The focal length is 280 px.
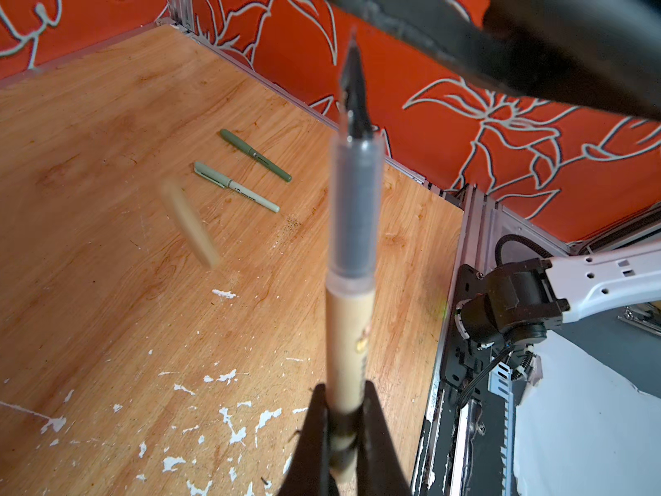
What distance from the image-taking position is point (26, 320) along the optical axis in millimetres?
292

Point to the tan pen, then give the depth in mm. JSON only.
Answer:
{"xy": [350, 335], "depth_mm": 67}

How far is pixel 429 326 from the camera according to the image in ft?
1.385

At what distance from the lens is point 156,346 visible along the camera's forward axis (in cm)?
31.3

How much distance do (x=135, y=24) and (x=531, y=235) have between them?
0.911 metres

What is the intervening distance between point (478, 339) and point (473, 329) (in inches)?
0.74

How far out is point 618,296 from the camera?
0.281 metres

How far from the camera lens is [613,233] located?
55.0 cm

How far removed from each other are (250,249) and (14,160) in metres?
0.303

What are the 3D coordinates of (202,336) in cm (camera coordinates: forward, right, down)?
(33.0, -14.7, 9.4)

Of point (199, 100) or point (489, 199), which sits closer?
point (199, 100)

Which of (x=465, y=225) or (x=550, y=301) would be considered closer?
(x=550, y=301)

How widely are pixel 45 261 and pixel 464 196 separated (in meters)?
0.688

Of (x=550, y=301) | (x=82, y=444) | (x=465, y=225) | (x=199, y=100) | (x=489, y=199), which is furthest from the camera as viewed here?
(x=489, y=199)

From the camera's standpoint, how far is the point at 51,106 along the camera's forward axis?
404mm

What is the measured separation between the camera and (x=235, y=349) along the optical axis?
334mm

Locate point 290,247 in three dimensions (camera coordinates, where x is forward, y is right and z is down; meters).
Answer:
(0.414, -0.058, -0.002)

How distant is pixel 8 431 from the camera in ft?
0.840
